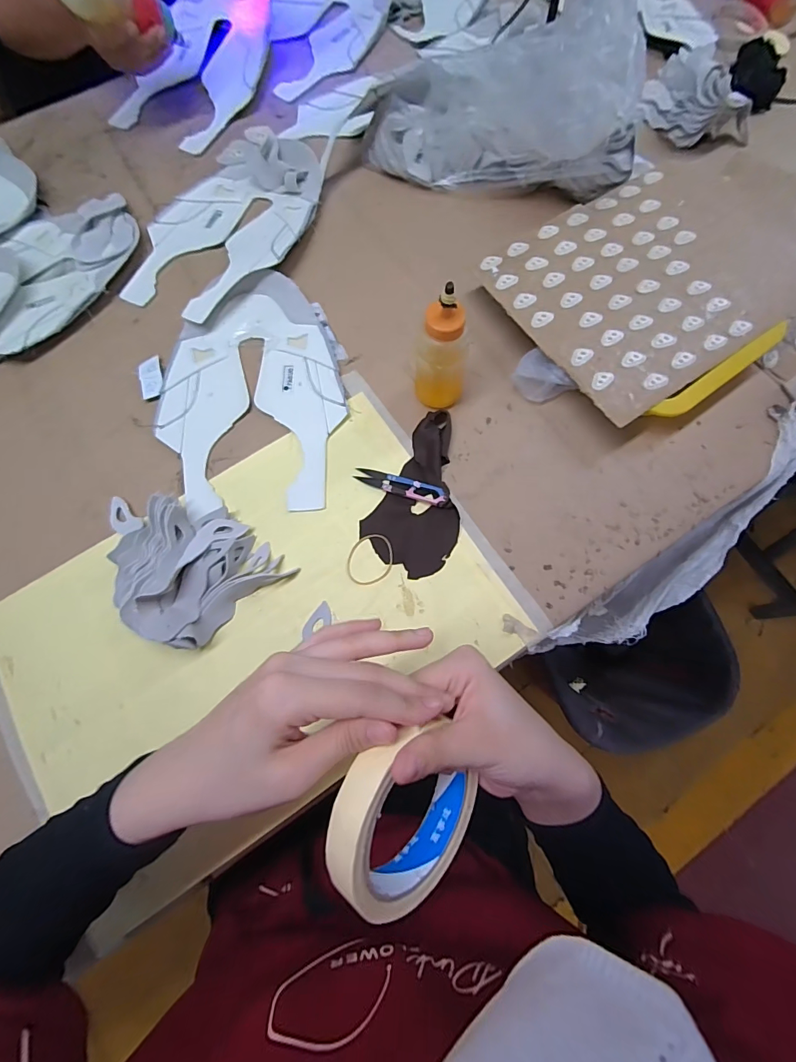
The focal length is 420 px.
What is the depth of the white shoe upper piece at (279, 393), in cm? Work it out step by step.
Endpoints: (287, 277), (287, 509)
Real size ≈ 25.5 cm
Size in pixels = 509 - 277 = 232 px
Depth = focal length * real size / size in pixels = 420 * 25.5 / 232 = 46.2 cm
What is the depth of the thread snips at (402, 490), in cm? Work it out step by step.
Endpoints: (355, 472), (448, 501)
Real size ≈ 10.0 cm
Size in pixels = sqrt((448 - 355)^2 + (501 - 472)^2) = 97 px
Depth = focal length * real size / size in pixels = 420 * 10.0 / 97 = 43.3 cm
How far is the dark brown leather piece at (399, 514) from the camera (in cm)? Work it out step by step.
Endpoints: (427, 413), (433, 575)
Real size ≈ 16.5 cm
Size in pixels = sqrt((433 - 427)^2 + (575 - 413)^2) = 162 px
Depth = focal length * real size / size in pixels = 420 * 16.5 / 162 = 42.8 cm
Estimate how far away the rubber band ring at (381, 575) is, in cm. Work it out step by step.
Endpoints: (371, 533), (370, 586)
Real size ≈ 5.2 cm
Size in pixels = sqrt((371 - 370)^2 + (586 - 533)^2) = 53 px
Depth = focal length * real size / size in pixels = 420 * 5.2 / 53 = 41.2 cm
